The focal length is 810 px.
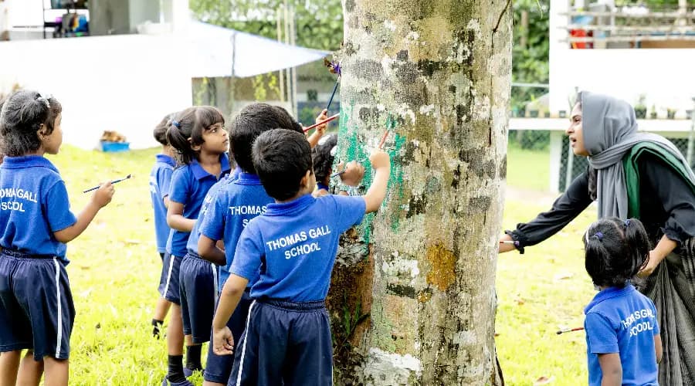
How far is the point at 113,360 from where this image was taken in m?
4.93

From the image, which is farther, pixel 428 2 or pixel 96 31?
pixel 96 31

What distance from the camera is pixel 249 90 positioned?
16141 mm

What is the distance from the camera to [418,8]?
315 cm

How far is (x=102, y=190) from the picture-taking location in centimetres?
371

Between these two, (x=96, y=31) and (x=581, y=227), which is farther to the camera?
(x=96, y=31)

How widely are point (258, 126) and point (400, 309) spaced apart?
0.98m

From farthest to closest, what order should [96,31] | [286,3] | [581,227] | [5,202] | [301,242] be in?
1. [286,3]
2. [96,31]
3. [581,227]
4. [5,202]
5. [301,242]

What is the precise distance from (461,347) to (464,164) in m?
0.76

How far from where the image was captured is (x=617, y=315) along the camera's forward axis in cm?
314

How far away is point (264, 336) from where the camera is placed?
9.99ft

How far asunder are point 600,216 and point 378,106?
4.42ft

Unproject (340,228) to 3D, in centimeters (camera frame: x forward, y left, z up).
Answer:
(305, 3, -14)

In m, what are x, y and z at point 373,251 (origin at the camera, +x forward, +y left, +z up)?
(3.31, -0.11, -0.24)

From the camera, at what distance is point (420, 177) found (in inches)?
126

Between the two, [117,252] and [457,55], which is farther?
[117,252]

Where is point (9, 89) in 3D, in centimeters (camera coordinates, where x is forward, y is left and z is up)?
(1149, 480, 148)

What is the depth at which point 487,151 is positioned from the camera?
3258 millimetres

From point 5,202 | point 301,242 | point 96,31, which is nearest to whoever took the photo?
point 301,242

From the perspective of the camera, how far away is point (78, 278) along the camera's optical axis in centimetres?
676

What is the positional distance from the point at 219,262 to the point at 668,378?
2.12 meters

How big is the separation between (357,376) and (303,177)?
972 mm

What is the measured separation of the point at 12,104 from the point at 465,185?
2.08 meters
